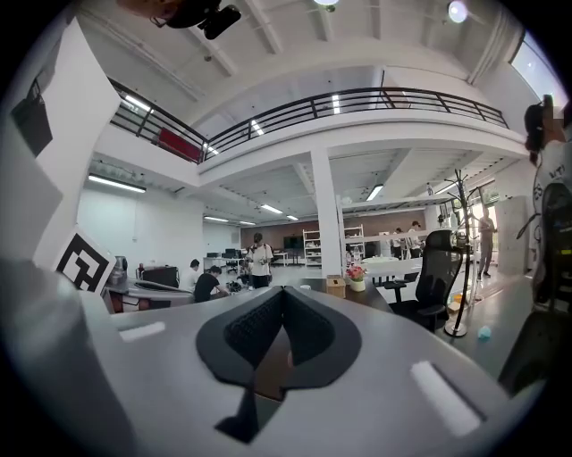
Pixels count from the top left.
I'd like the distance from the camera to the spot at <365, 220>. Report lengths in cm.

Roughly 477.4cm.

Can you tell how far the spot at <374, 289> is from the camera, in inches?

Looks like 33.2in.

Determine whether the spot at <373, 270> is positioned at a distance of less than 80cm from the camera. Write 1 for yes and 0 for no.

0

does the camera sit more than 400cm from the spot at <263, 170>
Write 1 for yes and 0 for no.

0

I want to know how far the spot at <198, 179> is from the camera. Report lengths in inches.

90.1in or so.

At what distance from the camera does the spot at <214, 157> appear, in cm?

The spot at <214, 157> sits about 205.5cm away.

